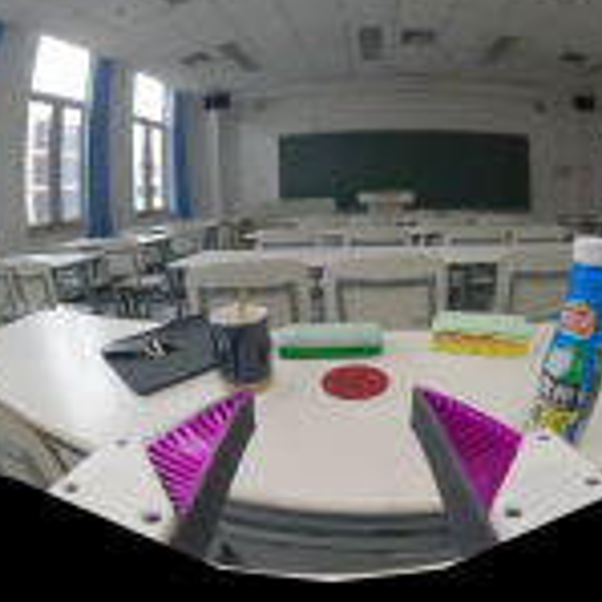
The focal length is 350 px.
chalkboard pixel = <402, 167>
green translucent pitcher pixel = No green translucent pitcher in this image
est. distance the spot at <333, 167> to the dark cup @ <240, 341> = 5.84 m
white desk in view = Yes
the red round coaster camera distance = 0.44 m
